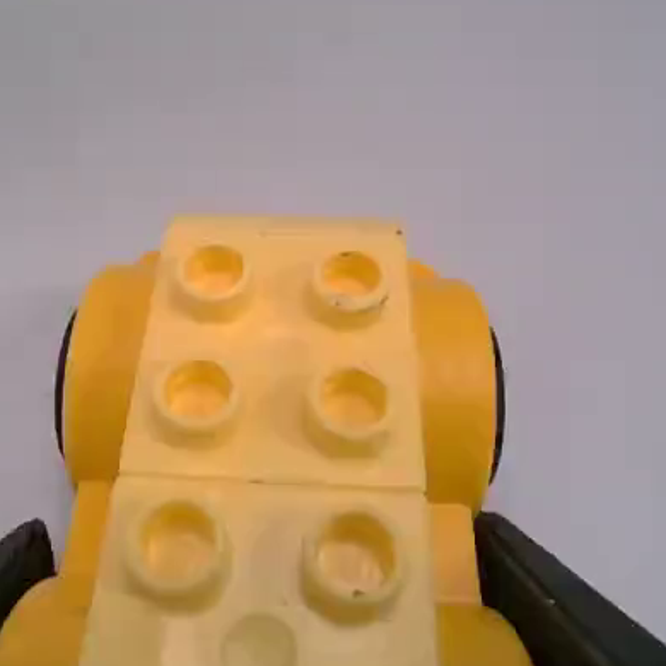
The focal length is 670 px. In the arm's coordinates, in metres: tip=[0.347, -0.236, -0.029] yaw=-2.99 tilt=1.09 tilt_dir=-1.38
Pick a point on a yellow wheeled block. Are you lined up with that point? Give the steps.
Yellow wheeled block: at (279, 449)
Where the gripper would land if lowered vertically: (260, 554)
Gap right in the image ≈ 0.004 m
Gap up in the image ≈ 0.001 m
Image right, in the arm's axes = (cos(yaw), sin(yaw)) = (cos(-2.99), sin(-2.99)) = (-0.989, -0.151)
Image up, in the arm's axes = (-sin(yaw), cos(yaw)) = (0.151, -0.989)
Move = gap right × image right + gap up × image up = 0.004 × (-0.989, -0.151) + 0.001 × (0.151, -0.989) = (-0.004, -0.002) m
New position = tip + move = (0.347, -0.236) + (-0.004, -0.002) = (0.343, -0.238) m
Length of the move = √((-0.004)² + (-0.002)²) = 0.004 m
Lined up (within 0.02 m)? 0.004 < 0.02, so yes
